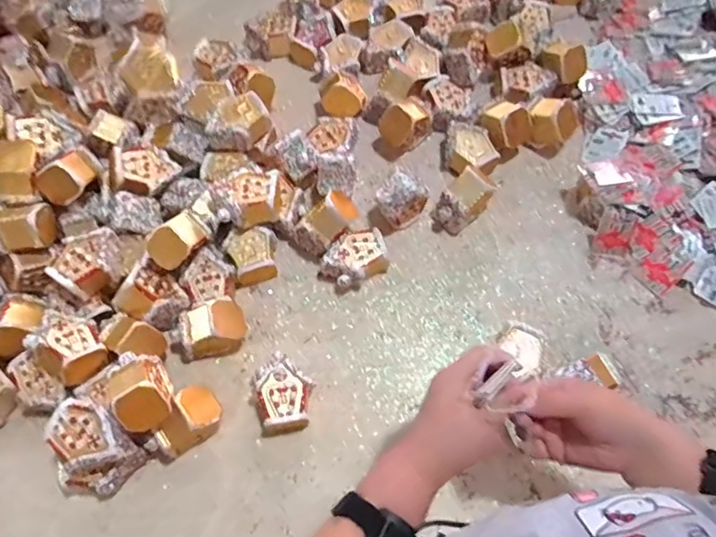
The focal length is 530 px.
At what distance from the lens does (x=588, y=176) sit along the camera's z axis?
2.258 ft

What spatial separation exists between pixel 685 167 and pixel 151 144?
0.705 metres

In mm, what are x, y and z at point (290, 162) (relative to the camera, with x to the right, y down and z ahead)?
(-90, -140, 704)

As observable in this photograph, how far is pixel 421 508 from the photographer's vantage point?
1.352 ft

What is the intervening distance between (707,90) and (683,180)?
0.549 feet

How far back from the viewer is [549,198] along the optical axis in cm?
74.9

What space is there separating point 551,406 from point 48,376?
0.534 m

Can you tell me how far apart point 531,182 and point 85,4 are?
2.475 ft

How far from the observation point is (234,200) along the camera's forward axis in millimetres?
645

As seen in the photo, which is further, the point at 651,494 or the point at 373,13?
the point at 373,13

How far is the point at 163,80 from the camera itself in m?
0.700

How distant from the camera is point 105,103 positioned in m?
0.766

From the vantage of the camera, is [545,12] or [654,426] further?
[545,12]

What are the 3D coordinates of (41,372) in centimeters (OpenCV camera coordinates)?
(-35.9, 11.7, 60.0)

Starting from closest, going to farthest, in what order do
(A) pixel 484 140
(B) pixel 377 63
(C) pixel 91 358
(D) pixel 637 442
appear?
(D) pixel 637 442
(C) pixel 91 358
(A) pixel 484 140
(B) pixel 377 63

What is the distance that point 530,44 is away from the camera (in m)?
0.801

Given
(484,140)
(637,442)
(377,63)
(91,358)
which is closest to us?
(637,442)

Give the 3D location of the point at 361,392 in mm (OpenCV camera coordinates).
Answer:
(4, 151, 646)

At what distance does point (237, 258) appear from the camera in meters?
0.669

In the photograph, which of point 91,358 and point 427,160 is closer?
point 91,358

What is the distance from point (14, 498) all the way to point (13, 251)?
0.923 feet

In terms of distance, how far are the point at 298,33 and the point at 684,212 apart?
0.611 meters

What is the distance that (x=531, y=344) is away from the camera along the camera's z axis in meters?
0.617
